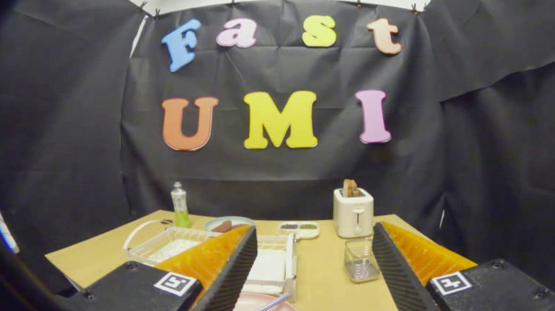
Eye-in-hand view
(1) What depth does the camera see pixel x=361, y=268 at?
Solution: Somewhere near 43.7 cm.
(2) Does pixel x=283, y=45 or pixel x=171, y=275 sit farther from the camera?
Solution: That's pixel x=283, y=45.
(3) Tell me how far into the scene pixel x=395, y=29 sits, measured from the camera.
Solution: Maybe 98.4 cm.
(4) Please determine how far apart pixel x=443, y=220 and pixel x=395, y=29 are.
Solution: It comes to 127.8 cm.
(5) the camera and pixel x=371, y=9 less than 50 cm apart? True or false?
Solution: false
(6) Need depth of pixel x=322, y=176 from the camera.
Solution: Roughly 104.0 cm from the viewpoint.
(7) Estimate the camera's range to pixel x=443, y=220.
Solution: Roughly 94.5 cm from the viewpoint.
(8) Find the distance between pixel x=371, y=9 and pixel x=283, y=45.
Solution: ~62.1 cm
